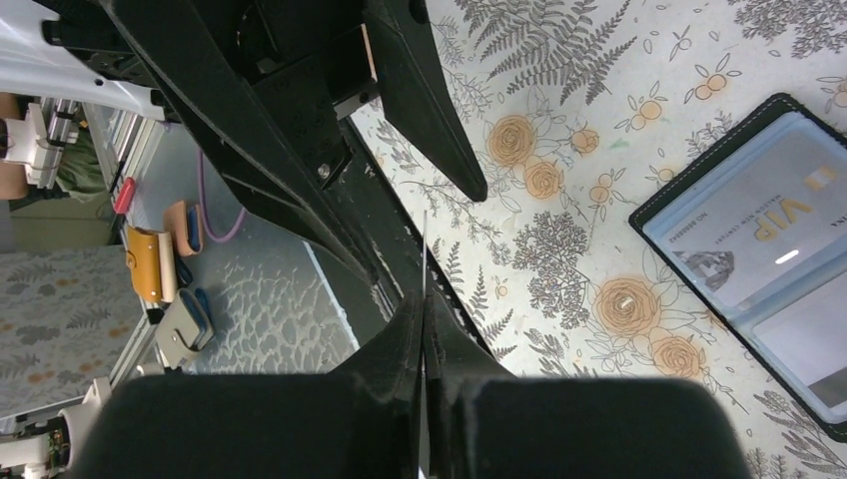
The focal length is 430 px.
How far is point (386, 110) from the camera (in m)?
0.211
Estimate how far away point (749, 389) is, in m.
0.245
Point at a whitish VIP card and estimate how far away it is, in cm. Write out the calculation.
Position in the image: (771, 217)
Endpoints: (733, 176), (806, 258)
Apparent span = sqrt((806 - 733)^2 + (258 - 176)^2) = 110 px
Real span ≈ 5.5 cm
Distance = focal length * real span / apparent span = 430 * 5.5 / 110 = 21.5 cm
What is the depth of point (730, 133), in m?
0.245
